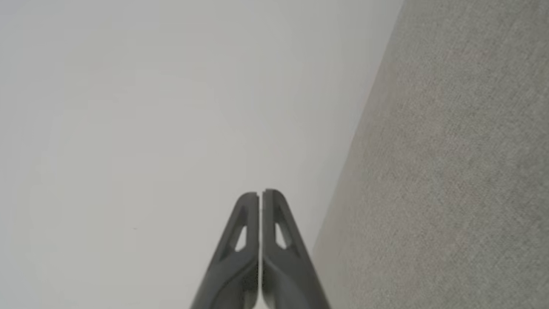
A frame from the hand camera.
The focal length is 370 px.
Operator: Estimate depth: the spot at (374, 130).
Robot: 38.1 cm
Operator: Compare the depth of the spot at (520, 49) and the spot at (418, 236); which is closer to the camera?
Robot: The spot at (520, 49)
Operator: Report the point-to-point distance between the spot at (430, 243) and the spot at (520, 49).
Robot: 12.7 cm
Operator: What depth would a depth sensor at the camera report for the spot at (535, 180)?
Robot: 17.5 cm
